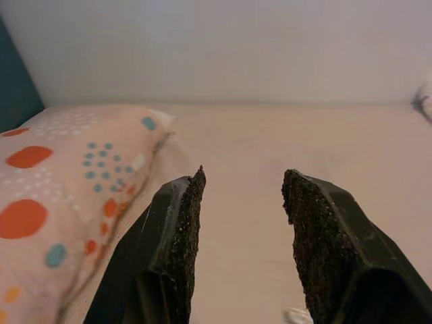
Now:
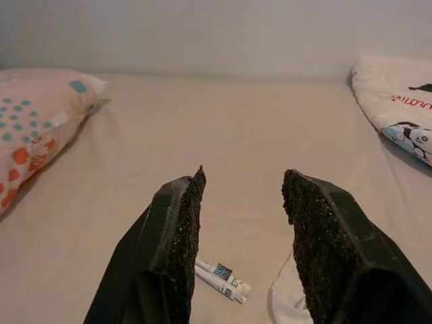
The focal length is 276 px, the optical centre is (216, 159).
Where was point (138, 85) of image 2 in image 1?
[195, 116]
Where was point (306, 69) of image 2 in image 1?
[369, 95]
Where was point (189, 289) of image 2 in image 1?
on the gripper
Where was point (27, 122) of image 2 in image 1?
[112, 169]
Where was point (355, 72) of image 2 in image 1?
[425, 96]
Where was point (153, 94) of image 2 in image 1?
[214, 125]
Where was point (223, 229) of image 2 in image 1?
hidden
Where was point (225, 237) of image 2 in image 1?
hidden
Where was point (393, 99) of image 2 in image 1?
out of view
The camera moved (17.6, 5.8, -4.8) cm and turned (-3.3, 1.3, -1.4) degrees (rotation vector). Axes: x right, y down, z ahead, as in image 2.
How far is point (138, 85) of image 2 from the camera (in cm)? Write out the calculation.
Match in image 1: (195, 116)
Lens distortion: small
With the camera's turn undone = (195, 116) rotated by (3.3, -1.3, 1.4) degrees = (190, 99)
Shift in x = 190 - 138 = 52 px
Pixels from centre = 190 - 216 = -26 px
Depth = (focal length * move right - pixels from centre * move ahead) / shift = (276 * 17.6 - (-26) * (-4.8)) / 52 = (4857.6 - 124.8) / 52 = 4732.8 / 52 = 91.0 cm
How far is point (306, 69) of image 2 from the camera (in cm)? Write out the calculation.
Match in image 1: (369, 95)
Lens distortion: small
With the camera's turn undone = (369, 95) rotated by (3.3, -1.3, 1.4) degrees = (365, 83)
Shift in x = 365 - 306 = 59 px
Pixels from centre = 365 - 216 = 149 px
Depth = (focal length * move right - pixels from centre * move ahead) / shift = (276 * 17.6 - 149 * (-4.8)) / 59 = (4857.6 - (-715.2)) / 59 = 5572.8 / 59 = 94.5 cm
